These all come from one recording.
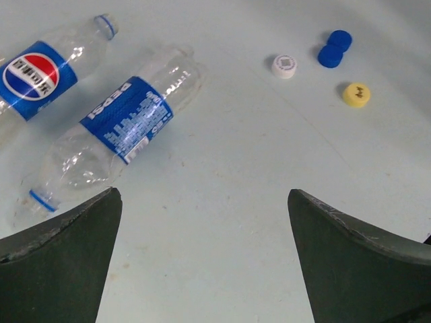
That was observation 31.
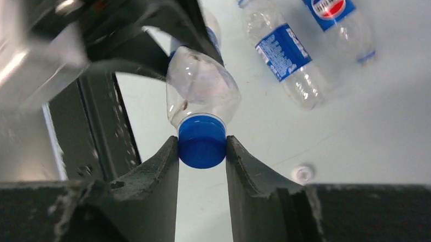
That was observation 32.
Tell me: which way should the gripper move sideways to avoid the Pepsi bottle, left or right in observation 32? left
